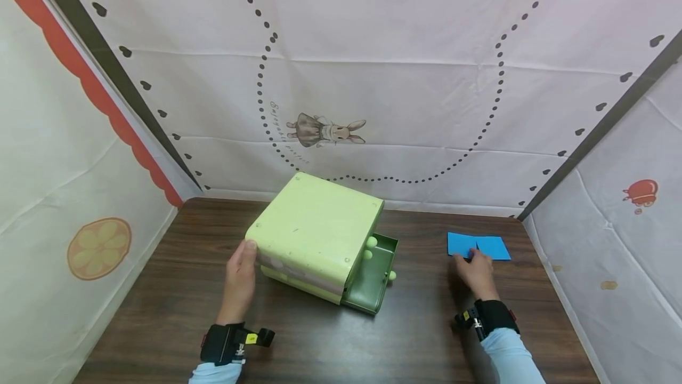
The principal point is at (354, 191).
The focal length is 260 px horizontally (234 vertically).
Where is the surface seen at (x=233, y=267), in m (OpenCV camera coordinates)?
(-0.204, 0.142, 0.439)

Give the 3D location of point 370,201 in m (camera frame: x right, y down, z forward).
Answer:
(0.031, 0.021, 0.508)

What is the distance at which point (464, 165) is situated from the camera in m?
0.647

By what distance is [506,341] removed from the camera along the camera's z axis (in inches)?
17.31

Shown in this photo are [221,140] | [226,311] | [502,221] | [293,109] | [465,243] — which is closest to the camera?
[226,311]

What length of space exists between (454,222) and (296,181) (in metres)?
0.500

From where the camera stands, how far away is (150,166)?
2.023ft

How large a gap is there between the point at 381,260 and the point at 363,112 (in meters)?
0.392

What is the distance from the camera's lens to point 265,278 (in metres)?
0.626

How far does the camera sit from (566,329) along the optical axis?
0.569 m

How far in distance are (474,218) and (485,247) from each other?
0.426 feet

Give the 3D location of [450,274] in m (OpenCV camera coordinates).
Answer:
(0.240, 0.228, 0.645)

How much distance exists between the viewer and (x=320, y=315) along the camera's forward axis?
22.41 inches

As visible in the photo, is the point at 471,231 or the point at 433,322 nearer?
the point at 433,322

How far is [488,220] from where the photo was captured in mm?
780

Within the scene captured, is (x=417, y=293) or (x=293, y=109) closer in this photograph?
(x=293, y=109)

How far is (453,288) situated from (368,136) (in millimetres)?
447

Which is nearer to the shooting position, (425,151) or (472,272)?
(472,272)

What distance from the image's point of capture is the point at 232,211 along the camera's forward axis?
75.4 cm

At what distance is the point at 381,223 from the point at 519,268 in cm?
37.3

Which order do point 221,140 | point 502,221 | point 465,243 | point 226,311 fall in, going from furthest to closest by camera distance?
1. point 502,221
2. point 465,243
3. point 221,140
4. point 226,311

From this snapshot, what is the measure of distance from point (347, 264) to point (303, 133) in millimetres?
334

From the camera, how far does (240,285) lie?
433 millimetres
